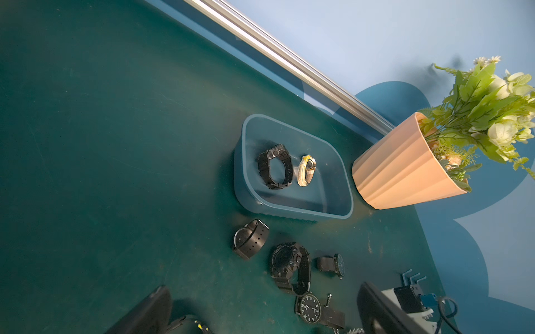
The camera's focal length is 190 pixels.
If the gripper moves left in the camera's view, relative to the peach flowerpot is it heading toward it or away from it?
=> away from it
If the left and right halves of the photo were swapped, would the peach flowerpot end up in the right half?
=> no
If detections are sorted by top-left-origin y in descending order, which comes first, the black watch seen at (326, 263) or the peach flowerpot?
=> the black watch
